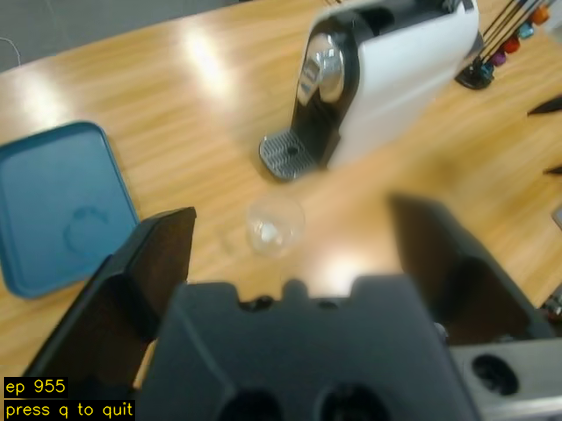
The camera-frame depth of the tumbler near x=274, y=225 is 39.8 centimetres.
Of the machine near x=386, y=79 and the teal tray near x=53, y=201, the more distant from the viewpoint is the teal tray.
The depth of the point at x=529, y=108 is 57.3 centimetres.
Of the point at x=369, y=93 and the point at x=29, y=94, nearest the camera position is the point at x=369, y=93.
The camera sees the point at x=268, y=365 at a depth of 4.4 centimetres.
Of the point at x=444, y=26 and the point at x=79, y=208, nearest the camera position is the point at x=444, y=26.
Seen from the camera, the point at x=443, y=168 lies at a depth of 48.2 centimetres.
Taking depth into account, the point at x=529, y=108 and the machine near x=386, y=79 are 54.0 centimetres apart.
